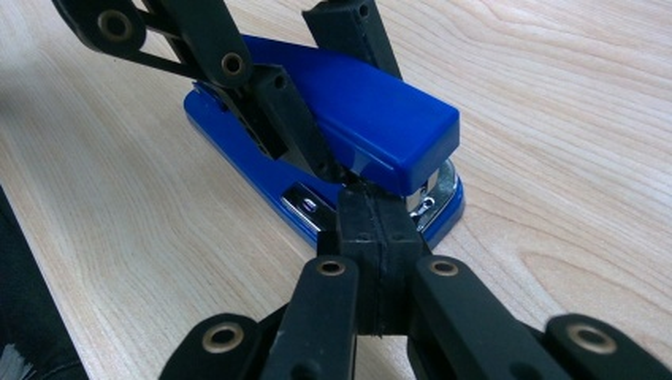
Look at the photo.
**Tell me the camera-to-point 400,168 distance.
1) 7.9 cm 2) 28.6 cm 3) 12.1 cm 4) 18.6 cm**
1)

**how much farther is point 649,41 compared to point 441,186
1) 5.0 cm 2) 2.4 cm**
1)

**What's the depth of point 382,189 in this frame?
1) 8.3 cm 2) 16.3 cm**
1)

